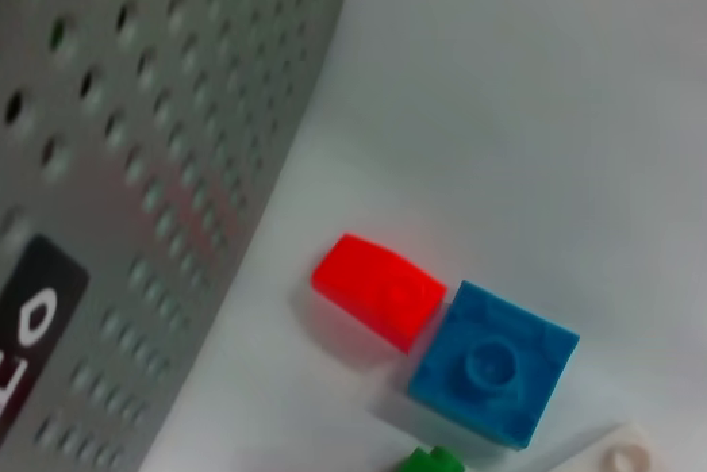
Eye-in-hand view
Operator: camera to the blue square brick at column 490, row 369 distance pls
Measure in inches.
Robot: 8.1 inches.
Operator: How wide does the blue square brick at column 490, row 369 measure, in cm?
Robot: 3.1 centimetres.
